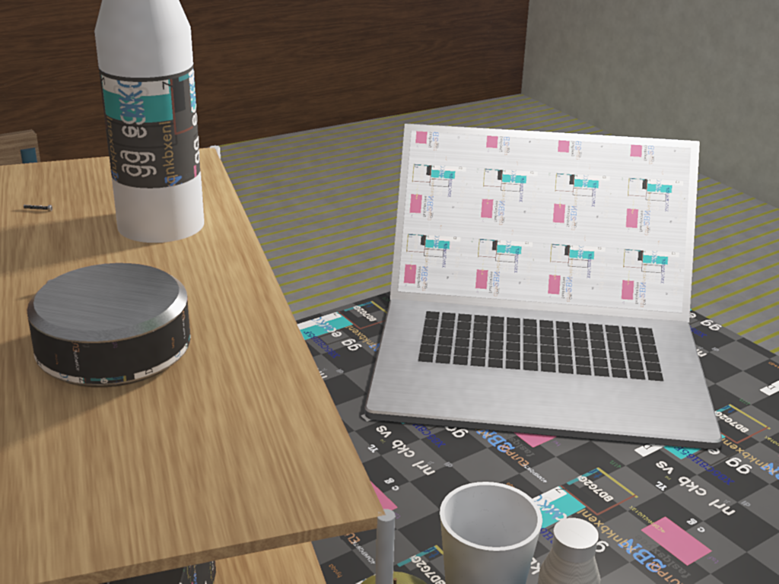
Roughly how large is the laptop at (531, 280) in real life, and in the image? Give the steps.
Physical span ≈ 35.5 cm
Opposite edges: (392, 268), (690, 294)
Apparent span = sqrt((690 - 392)^2 + (294 - 268)^2) = 299 px
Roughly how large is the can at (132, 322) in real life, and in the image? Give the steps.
Physical span ≈ 8.2 cm
Opposite edges: (30, 335), (188, 315)
Apparent span = sqrt((188 - 30)^2 + (335 - 315)^2) = 159 px
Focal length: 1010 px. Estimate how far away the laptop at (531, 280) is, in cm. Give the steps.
Depth = focal length * physical span / apparent span = 1010 * 35.5 / 299 = 119.9 cm
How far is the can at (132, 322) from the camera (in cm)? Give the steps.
Depth = focal length * physical span / apparent span = 1010 * 8.2 / 159 = 52.1 cm
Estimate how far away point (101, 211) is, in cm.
73.2
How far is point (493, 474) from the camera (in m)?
0.950
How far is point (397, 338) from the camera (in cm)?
114.1
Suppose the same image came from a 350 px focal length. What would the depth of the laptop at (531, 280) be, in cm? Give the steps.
Depth = focal length * physical span / apparent span = 350 * 35.5 / 299 = 41.6 cm
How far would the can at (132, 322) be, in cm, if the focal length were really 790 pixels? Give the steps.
Depth = focal length * physical span / apparent span = 790 * 8.2 / 159 = 40.7 cm
